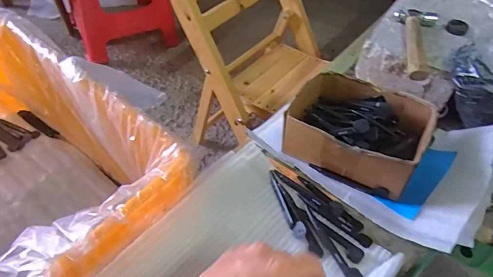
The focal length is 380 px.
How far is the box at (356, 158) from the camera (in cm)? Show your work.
Edge pixels: (292, 100), (421, 155)
Actual span ≈ 18.4 cm
Apparent span = sqrt((421 - 292)^2 + (155 - 100)^2) = 140 px
Depth = focal length * actual span / apparent span = 380 * 18.4 / 140 = 49.9 cm
